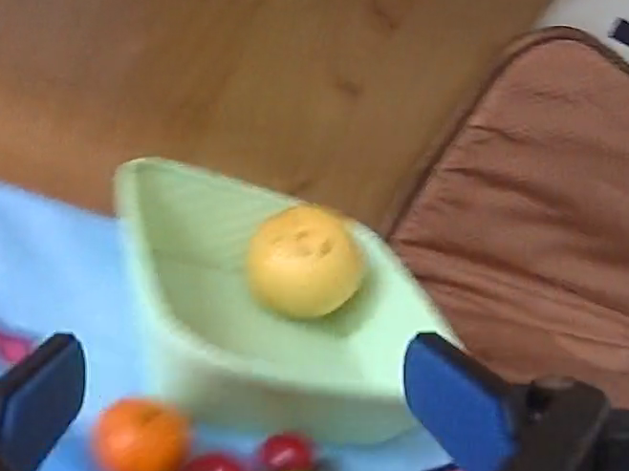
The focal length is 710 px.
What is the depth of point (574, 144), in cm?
50.0
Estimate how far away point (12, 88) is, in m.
0.42
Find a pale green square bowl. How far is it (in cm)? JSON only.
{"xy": [237, 364], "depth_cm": 26.5}
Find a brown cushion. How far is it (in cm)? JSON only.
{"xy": [571, 212], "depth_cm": 53.2}
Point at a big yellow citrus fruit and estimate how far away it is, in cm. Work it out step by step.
Position in the image: (303, 275)
Opposite edges: (249, 288), (356, 240)
Size in the image = √((356 − 249)² + (288 − 240)²) = 117 px
Real size ≈ 6.5 cm
Depth = focal length × real size / size in the image = 710 × 6.5 / 117 = 39.4 cm
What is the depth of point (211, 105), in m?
0.46
